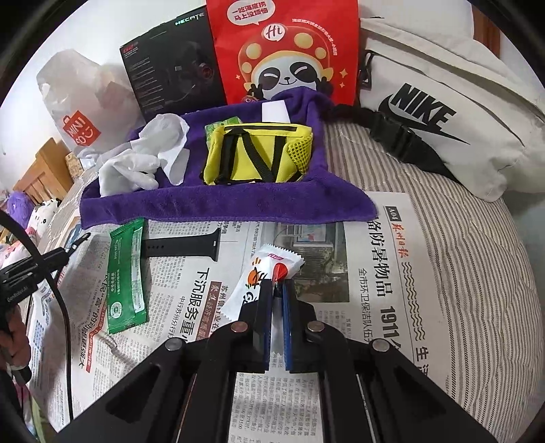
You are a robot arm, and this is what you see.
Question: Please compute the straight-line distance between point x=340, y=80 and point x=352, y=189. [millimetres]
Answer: About 230mm

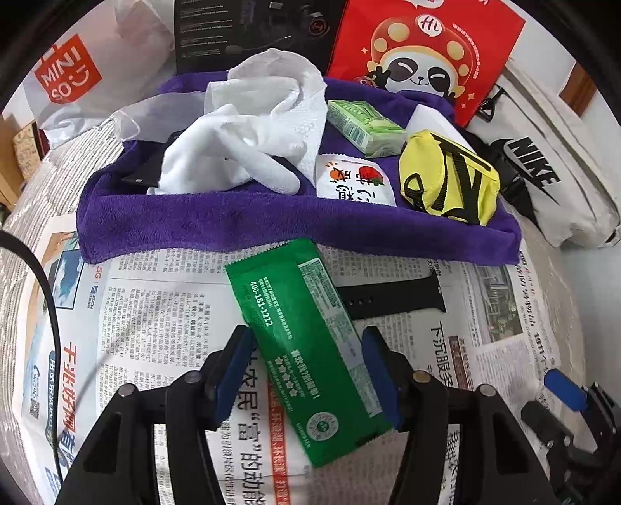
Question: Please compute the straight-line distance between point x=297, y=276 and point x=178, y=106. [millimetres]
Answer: About 194mm

